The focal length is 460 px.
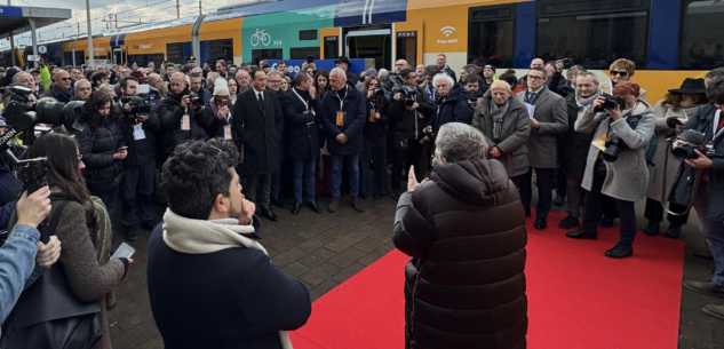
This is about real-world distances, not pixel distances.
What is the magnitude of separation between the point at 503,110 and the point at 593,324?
2.43 m

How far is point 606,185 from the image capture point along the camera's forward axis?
14.3 feet

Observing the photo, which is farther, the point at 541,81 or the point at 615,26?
the point at 615,26

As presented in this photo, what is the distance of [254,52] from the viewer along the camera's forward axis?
13672 millimetres

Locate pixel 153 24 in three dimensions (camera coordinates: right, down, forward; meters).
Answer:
(-8.77, -6.32, 19.27)

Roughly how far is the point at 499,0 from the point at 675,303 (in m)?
6.42

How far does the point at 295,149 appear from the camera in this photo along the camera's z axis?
19.1ft

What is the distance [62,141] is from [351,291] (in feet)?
7.97

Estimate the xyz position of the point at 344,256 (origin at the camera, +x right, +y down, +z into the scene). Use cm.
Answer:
(-17, 82, 454)

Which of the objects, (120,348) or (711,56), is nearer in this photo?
(120,348)

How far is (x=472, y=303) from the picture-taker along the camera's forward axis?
6.83ft

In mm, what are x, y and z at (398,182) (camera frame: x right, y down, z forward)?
(521, 114, 6500)

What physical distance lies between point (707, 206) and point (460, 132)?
8.57 feet

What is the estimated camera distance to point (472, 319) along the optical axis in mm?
2088

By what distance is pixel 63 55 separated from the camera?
83.3 feet

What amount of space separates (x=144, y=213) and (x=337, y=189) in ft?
7.77

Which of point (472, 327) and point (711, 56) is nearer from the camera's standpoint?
point (472, 327)

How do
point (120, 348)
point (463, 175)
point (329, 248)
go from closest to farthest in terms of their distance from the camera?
point (463, 175)
point (120, 348)
point (329, 248)

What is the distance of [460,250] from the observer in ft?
6.75

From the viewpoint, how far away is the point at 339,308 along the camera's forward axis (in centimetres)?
356

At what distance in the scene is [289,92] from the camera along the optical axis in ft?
18.7

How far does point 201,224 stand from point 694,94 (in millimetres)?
4984

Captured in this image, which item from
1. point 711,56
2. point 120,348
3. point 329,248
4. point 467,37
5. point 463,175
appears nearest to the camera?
point 463,175
